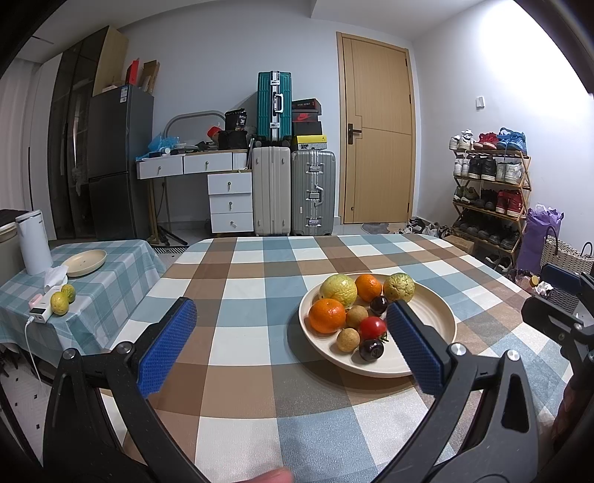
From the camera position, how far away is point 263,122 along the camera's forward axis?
1.87 metres

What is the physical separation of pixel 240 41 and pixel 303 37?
0.78 m

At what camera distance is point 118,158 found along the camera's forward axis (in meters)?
1.60

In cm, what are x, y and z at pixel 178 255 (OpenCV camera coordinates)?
(-94.0, 18.2, 173.6)

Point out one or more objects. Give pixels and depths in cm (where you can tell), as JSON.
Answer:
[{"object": "side table", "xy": [111, 282], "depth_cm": 55.0}, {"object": "shoe rack", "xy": [490, 193]}, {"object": "power bank", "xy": [40, 314]}, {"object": "white kettle", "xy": [34, 242]}, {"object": "empty cream plate", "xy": [84, 262]}]

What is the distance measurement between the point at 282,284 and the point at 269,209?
5.087 ft

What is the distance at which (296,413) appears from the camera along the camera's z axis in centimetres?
16.6

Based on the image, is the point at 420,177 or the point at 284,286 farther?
the point at 420,177

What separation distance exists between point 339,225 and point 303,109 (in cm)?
140.6

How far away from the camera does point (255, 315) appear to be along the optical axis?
0.32m

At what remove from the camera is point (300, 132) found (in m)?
2.01

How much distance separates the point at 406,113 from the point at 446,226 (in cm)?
159.2

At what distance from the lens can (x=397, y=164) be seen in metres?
2.68

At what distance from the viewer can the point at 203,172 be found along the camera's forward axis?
179.1cm

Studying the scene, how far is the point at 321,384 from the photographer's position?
0.20 meters

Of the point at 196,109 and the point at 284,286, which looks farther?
the point at 196,109

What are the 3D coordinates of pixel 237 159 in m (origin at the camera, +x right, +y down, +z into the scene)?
(-0.460, -0.633, 1.844)

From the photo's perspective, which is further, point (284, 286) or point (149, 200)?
point (149, 200)
